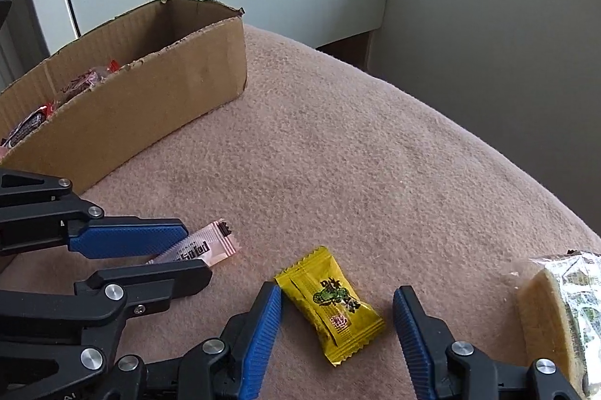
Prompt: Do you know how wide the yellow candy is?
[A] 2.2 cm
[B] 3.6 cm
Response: [A]

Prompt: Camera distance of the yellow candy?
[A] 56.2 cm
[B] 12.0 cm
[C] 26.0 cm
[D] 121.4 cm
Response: [B]

